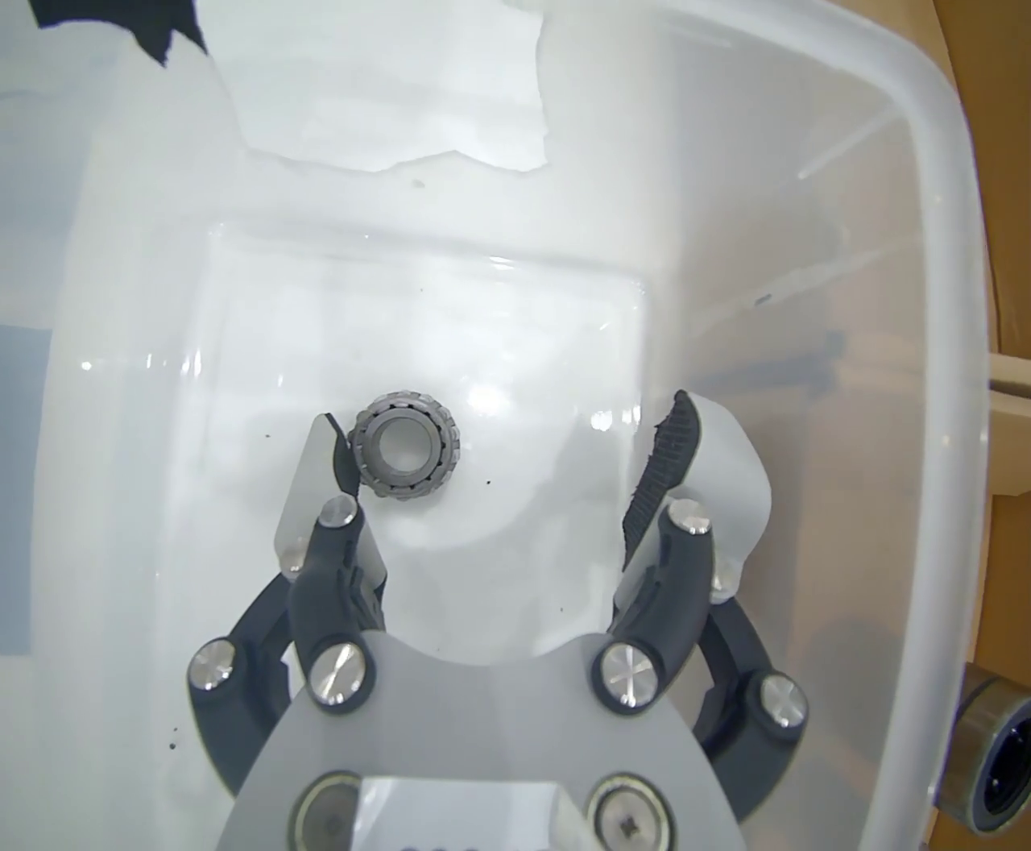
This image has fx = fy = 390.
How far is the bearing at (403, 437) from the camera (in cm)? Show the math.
Real size ≈ 3.6 cm
Opposite edges: (391, 392), (420, 496)
Apparent size = √((420 - 391)² + (496 - 392)²) = 108 px
Distance from the camera = focal length × real size / apparent size = 390 × 3.6 / 108 = 13.0 cm
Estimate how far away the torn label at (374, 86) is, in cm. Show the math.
Real size ≈ 12.1 cm
Opposite edges: (226, 86), (538, 86)
Apparent size = 538 - 226 = 312 px
Distance from the camera = focal length × real size / apparent size = 390 × 12.1 / 312 = 15.1 cm
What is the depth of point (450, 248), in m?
0.145
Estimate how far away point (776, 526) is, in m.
0.094
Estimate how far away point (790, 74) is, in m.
0.165
